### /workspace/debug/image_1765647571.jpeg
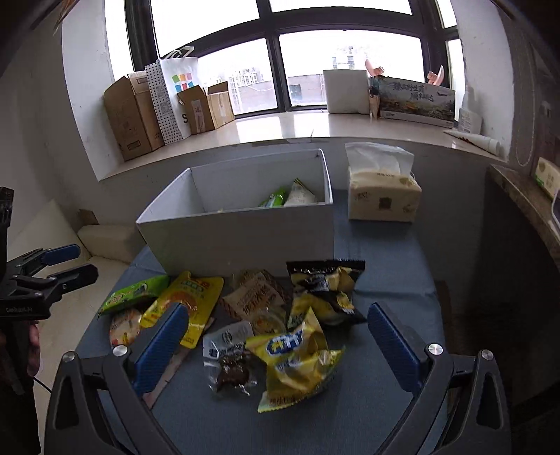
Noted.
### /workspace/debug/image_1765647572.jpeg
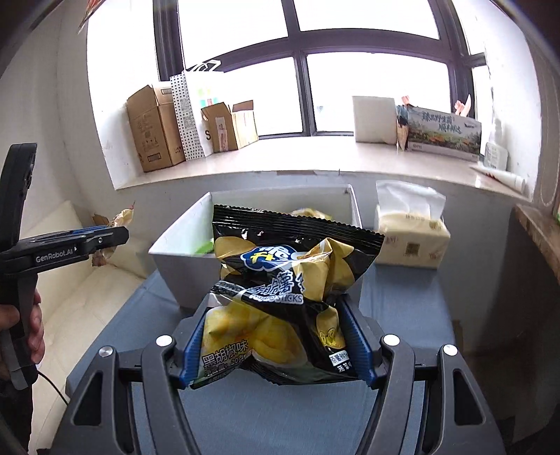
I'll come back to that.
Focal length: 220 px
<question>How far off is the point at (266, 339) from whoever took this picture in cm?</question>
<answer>8.3</answer>
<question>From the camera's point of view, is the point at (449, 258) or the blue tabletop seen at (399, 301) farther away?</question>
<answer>point at (449, 258)</answer>
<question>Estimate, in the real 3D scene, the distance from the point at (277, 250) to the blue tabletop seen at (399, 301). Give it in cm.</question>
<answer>26.8</answer>
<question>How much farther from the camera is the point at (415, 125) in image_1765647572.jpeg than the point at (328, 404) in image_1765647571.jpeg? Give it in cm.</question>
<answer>33.6</answer>
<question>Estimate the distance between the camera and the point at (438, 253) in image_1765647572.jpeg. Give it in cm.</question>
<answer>29.5</answer>
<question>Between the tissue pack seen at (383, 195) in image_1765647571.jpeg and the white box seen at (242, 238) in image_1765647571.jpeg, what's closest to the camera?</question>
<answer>white box</answer>
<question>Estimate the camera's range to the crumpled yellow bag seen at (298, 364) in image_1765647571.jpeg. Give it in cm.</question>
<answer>16.8</answer>
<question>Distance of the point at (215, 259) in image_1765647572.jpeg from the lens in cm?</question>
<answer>24.2</answer>
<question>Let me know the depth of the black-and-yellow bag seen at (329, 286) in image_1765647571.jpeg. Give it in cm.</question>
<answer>23.3</answer>
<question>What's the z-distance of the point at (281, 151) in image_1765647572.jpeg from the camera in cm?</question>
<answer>64.7</answer>
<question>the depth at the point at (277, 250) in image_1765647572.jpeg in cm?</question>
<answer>10.9</answer>
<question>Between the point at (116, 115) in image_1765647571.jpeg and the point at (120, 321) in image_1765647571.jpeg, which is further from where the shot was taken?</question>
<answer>point at (116, 115) in image_1765647571.jpeg</answer>
